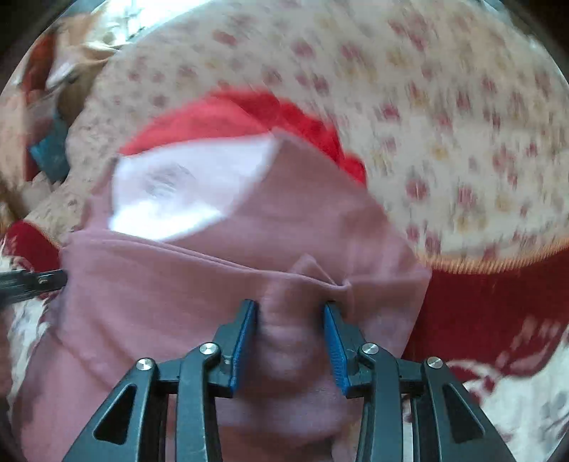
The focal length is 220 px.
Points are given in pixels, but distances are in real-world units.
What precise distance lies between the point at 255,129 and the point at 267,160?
0.040 metres

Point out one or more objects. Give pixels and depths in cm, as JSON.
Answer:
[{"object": "pink garment", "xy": [199, 284], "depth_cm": 11.7}, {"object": "white panel", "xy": [185, 185], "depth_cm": 14.8}]

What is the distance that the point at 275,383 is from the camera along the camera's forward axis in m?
0.104

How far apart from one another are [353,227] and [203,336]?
118 mm

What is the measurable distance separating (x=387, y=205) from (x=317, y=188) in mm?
95

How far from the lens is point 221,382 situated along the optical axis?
6.4 centimetres

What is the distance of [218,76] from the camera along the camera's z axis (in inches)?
9.36

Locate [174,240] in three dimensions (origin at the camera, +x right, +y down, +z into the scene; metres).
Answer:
(-0.071, -0.007, 0.128)

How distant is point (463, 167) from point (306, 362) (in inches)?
10.20

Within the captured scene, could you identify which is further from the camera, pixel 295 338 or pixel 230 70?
pixel 230 70

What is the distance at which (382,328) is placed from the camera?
0.128 m

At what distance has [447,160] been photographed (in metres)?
0.185

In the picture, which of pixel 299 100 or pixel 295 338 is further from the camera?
pixel 299 100

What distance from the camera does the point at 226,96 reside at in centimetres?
18.8

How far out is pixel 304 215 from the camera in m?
0.141

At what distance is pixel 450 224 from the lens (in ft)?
0.599

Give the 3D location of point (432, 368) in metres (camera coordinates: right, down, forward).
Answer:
(0.056, 0.044, 0.061)

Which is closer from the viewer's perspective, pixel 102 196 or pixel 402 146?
pixel 102 196
